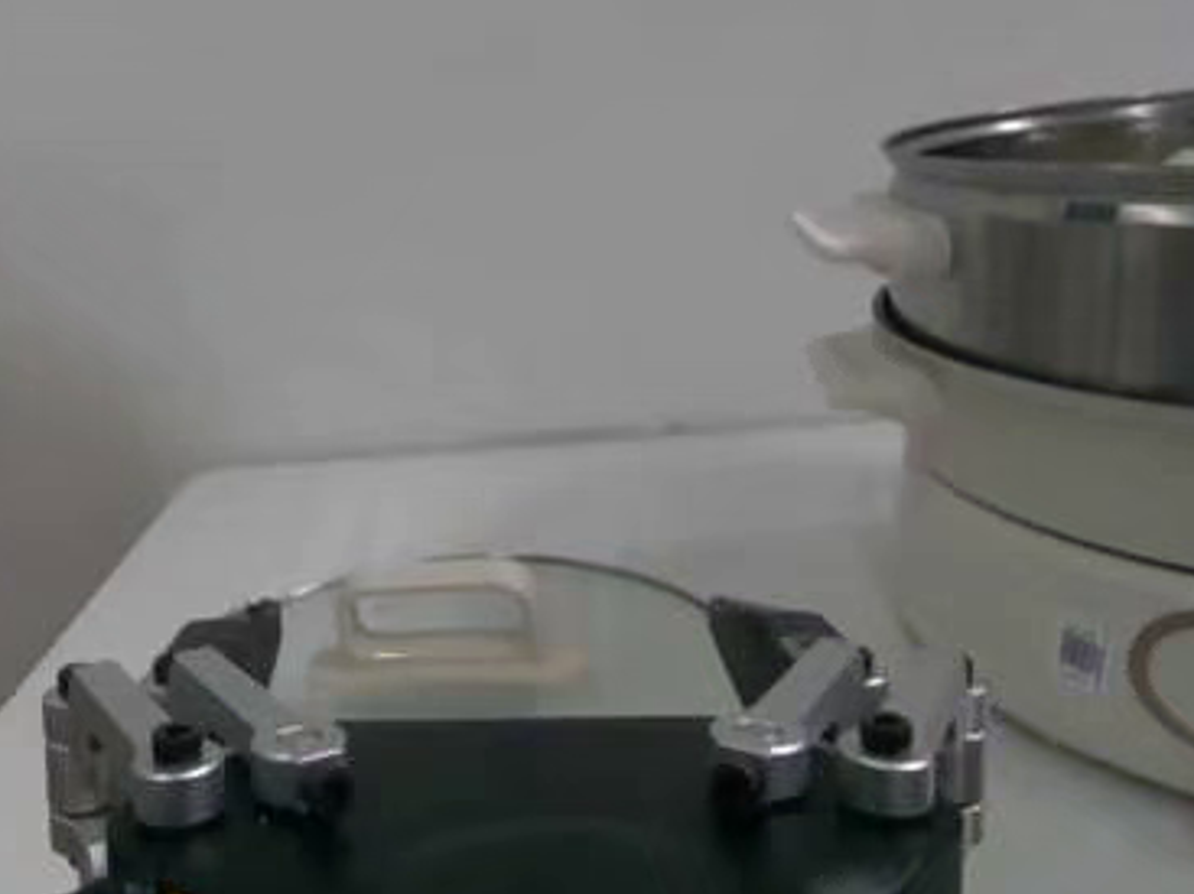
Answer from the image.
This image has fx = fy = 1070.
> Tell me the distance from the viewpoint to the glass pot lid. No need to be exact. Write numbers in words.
eighteen inches
